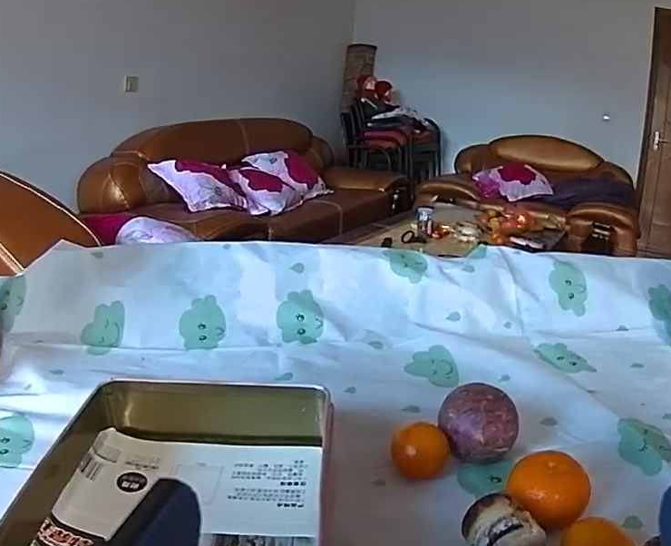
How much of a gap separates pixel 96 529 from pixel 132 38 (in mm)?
3076

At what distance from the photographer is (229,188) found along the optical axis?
2667 mm

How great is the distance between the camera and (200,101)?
3361 mm

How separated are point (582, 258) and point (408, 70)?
4460 mm

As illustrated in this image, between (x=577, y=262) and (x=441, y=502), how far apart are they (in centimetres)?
37.4

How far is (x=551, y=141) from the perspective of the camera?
3943 mm

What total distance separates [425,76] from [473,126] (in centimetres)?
62.0

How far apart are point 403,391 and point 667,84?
4467 millimetres

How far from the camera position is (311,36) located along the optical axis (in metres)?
4.245

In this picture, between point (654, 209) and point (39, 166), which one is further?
point (654, 209)

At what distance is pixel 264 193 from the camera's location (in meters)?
2.928

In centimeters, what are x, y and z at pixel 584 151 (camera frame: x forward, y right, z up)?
(381.6, 183.6, 95.8)

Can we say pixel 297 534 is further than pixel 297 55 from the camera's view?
No

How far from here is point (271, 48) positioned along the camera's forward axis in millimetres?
3862

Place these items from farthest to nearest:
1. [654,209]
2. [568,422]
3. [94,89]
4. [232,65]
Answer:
[654,209] > [232,65] > [94,89] > [568,422]

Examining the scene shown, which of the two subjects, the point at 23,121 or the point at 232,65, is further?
the point at 232,65

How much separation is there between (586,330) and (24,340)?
0.557 meters

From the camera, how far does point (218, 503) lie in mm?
287

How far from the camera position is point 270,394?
1.078ft

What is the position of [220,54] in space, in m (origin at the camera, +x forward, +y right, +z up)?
(3.416, -0.789, 1.431)

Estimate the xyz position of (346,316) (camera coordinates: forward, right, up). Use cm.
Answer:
(52.3, 1.1, -4.1)

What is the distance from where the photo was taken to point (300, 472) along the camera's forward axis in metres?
0.315

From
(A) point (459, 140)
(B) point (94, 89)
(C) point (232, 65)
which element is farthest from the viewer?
(A) point (459, 140)
